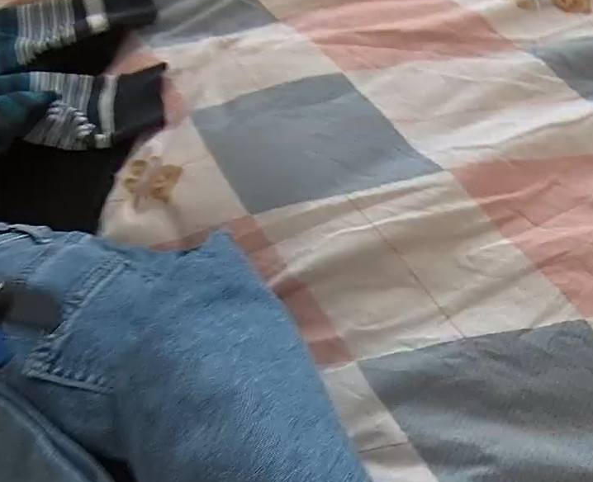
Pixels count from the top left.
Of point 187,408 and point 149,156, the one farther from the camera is point 149,156.
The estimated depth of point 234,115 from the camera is forty-nine centimetres.
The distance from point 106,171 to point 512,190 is thirty-five centimetres.
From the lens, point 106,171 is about fifty-three centimetres away.
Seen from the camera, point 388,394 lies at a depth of thirty-three centimetres.
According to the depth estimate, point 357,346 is thirty-five centimetres from the camera.
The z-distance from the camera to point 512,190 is thirty-six centimetres.
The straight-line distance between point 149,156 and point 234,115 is eight centimetres.
